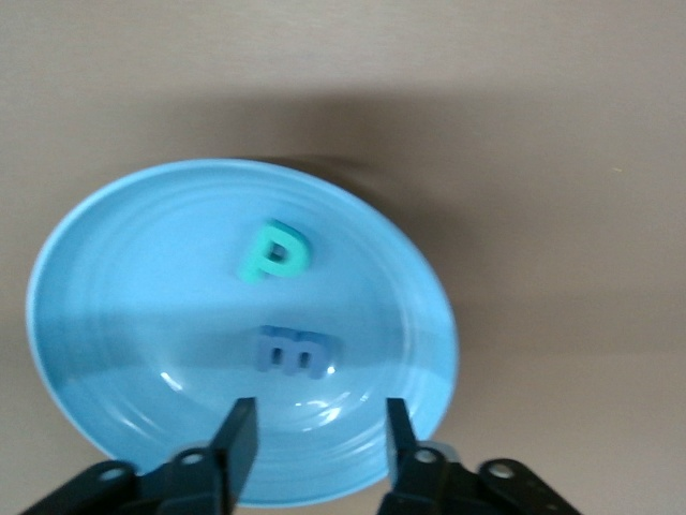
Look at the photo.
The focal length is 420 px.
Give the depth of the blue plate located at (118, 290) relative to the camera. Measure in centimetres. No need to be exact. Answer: The depth is 19 cm.
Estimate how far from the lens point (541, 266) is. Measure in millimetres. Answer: Estimated at 199 mm.
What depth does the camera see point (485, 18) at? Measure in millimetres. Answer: Around 157 mm.
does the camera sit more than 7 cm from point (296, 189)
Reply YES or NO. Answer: YES
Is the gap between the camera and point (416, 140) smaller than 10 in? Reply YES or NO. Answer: YES
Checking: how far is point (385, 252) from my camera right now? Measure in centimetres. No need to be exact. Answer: I'd say 18 cm.
